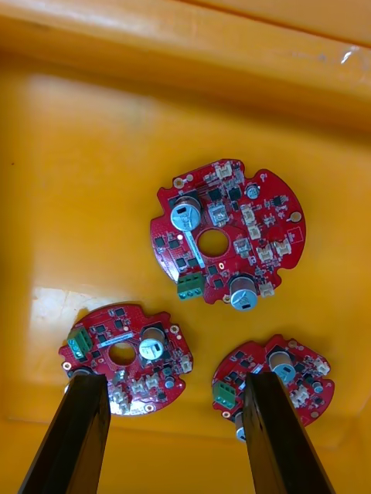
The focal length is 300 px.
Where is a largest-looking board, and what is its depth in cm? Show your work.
Location: (228, 236)
Edge pixels: (154, 218), (303, 248)
Apparent span = √((303 - 154)² + (248 - 218)²) = 152 px
Physical span ≈ 9.1 cm
Distance from the camera = focal length × physical span / apparent span = 300 × 9.1 / 152 = 18.0 cm
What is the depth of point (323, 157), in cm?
17.4
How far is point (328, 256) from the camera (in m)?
0.20
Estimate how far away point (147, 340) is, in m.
0.20
